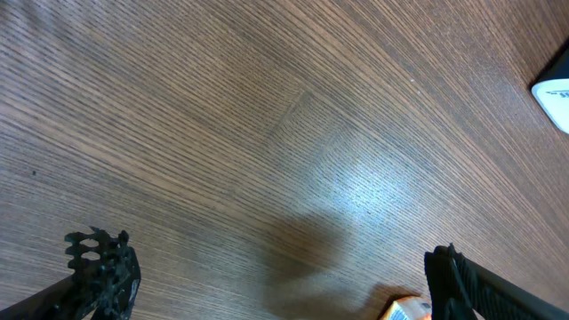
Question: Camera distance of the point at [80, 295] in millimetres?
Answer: Estimated at 68 mm.

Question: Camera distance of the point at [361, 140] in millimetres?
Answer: Estimated at 197 mm.

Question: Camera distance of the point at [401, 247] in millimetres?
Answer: Estimated at 249 mm.

